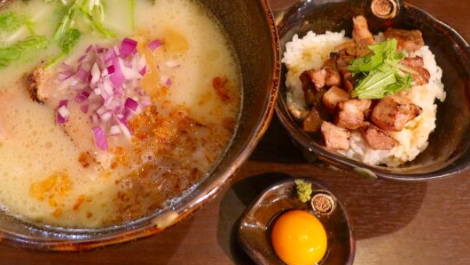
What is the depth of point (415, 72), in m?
0.39
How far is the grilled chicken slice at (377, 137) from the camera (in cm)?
36.8
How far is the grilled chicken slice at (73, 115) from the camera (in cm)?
37.3
